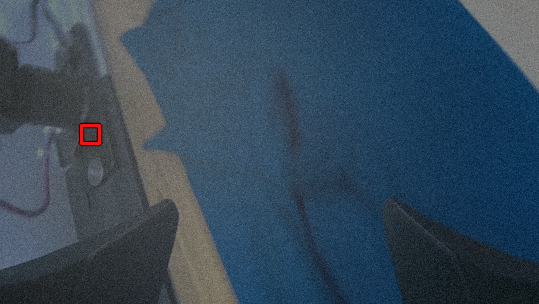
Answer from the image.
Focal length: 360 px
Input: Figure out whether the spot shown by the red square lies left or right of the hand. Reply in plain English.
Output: My answer: left.
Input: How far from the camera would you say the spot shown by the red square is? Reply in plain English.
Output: I'd say 395 millimetres.
